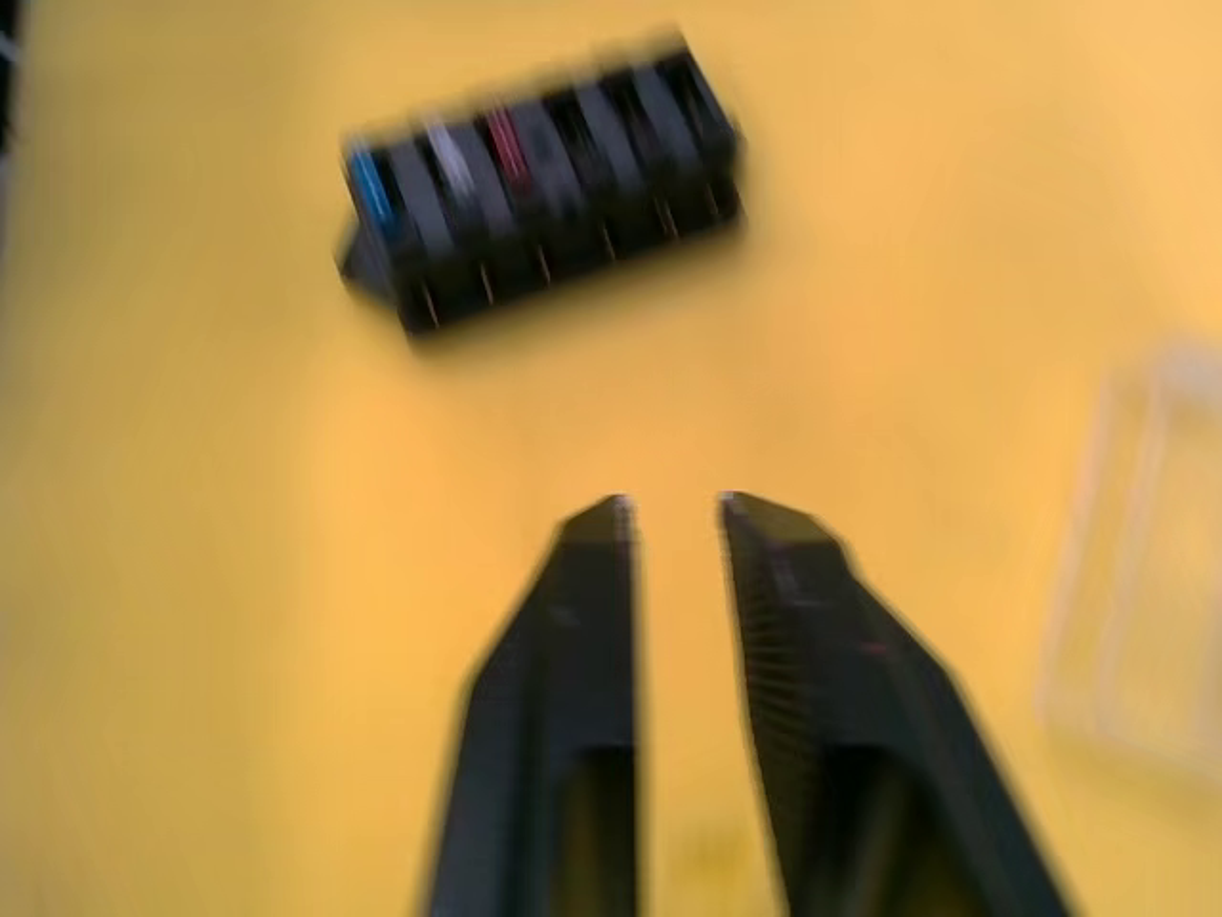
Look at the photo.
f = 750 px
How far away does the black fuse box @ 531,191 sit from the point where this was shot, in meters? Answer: 0.168 m
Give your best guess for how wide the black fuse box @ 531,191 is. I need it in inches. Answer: 1.7 in
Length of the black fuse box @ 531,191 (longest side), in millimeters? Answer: 99 mm
